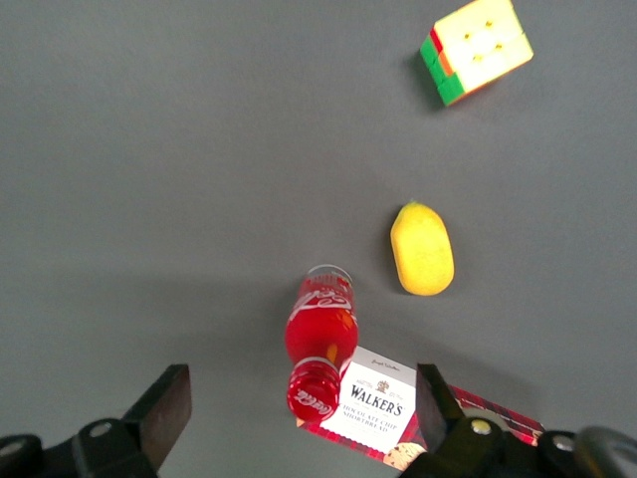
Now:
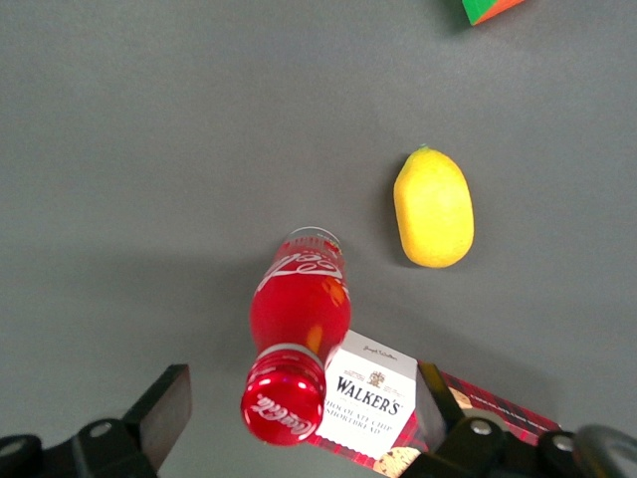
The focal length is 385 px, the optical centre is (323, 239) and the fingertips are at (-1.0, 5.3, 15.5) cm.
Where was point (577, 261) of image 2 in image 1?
[544, 286]
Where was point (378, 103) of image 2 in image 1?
[375, 165]
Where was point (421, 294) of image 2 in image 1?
[415, 316]
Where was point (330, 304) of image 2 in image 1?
[342, 328]
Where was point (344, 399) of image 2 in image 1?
[357, 403]
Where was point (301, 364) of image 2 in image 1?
[324, 370]
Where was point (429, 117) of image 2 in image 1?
[417, 176]
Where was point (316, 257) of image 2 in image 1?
[331, 293]
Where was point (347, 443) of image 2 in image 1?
[361, 440]
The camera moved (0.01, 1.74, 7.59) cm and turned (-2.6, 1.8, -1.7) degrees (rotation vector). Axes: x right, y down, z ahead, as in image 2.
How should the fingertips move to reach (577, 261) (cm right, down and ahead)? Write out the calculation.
In image 1: (544, 286)
Lens distortion: small
Corrected for the turn = (544, 286) rotated by (2.6, -1.8, 1.7) degrees = (526, 274)
Disparity in x = 526 - 577 = -51 px
Pixels from centre = 526 - 323 = 203 px
Depth = (focal length * move right - pixels from centre * move ahead) / disparity = (385 * 0.01 - 203 * 7.59) / (-51) = (3.85 - 1540.77) / (-51) = -1536.92 / (-51) = 30.1 cm
Right of the camera ≈ 20.1 cm
Down from the camera ≈ 1.7 cm
Offset = (right, down, depth) - fingertips = (20.1, 1.7, 30.1) - (-1.0, 5.3, 15.5) = (21.1, -3.6, 14.6) cm
Would closing now pinch that exact spot? no
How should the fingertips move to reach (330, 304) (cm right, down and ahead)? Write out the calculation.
In image 1: (342, 328)
Lens distortion: small
Corrected for the turn = (342, 328) rotated by (2.6, -1.8, 1.7) degrees = (327, 310)
Disparity in y = 310 - 304 = 6 px, too small to triangulate
Depth by eye ≈ 17.8 cm
Right of the camera = (x - centre x) * depth / focal length = (330 - 323) * 17.8 / 385 = 0.3 cm
Down from the camera = (y - centre y) * depth / focal length = (304 - 239) * 17.8 / 385 = 3.0 cm
Offset = (right, down, depth) - fingertips = (0.3, 3.0, 17.8) - (-1.0, 5.3, 15.5) = (1.3, -2.3, 2.3) cm
Would closing now pinch that exact spot? no
